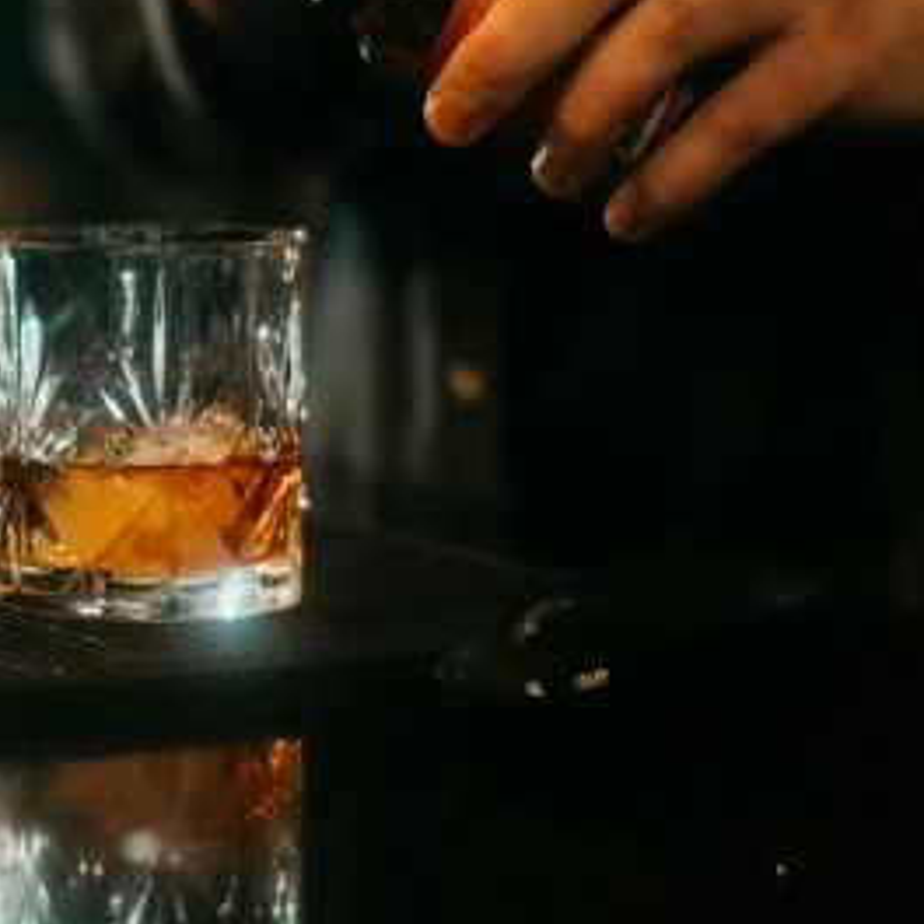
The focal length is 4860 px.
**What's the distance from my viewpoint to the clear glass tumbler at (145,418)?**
About 120.6 centimetres

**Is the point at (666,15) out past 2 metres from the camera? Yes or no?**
No

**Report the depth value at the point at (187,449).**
About 119.6 centimetres

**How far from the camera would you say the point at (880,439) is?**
About 153.5 centimetres

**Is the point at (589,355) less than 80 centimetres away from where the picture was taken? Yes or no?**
No

